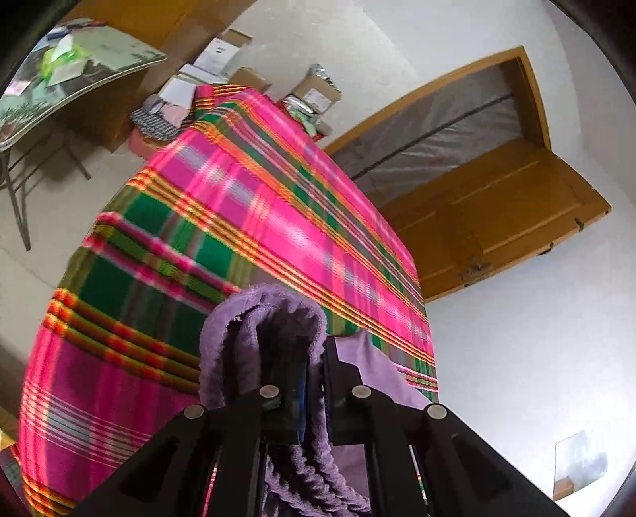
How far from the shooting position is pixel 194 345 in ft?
0.56

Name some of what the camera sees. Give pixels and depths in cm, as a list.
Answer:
- plaid bedspread (247, 206): 27.5 cm

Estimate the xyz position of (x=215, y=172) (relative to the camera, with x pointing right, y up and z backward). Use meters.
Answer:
(-0.117, 0.126, -0.251)

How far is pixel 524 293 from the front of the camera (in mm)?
1064

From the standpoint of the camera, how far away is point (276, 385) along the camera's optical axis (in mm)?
88

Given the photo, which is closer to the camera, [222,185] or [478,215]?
[222,185]

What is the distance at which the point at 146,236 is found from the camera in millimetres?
165

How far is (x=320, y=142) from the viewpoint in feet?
4.26

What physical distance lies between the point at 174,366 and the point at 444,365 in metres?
1.50

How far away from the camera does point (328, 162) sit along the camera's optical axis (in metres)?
0.56

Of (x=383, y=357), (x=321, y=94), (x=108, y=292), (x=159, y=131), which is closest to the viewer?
(x=108, y=292)

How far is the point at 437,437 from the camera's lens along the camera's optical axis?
5.6 cm

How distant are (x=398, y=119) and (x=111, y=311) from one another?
1.82m

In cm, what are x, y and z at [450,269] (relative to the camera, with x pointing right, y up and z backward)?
(76.9, 5.5, -123.7)

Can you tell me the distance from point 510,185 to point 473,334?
1.01m

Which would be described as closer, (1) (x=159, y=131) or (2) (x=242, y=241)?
(2) (x=242, y=241)

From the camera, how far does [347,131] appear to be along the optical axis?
1.23 m

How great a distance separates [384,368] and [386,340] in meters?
0.11
